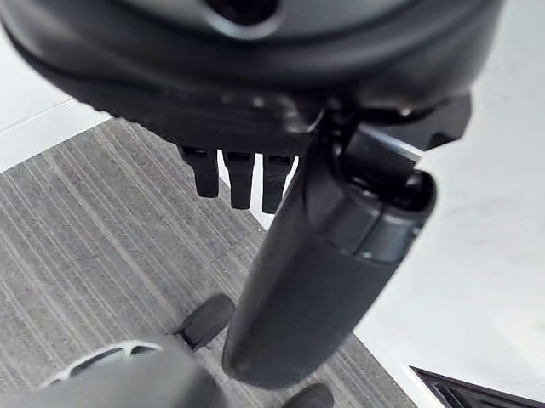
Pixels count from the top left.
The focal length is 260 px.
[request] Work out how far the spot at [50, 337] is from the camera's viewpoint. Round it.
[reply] 51 cm
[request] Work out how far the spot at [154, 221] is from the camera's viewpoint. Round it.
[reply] 61 cm
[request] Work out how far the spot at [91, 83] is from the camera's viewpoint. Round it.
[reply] 5 cm
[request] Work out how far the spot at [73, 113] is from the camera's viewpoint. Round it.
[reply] 57 cm
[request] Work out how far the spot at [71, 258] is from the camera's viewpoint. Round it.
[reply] 56 cm
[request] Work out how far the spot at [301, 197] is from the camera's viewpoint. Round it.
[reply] 6 cm
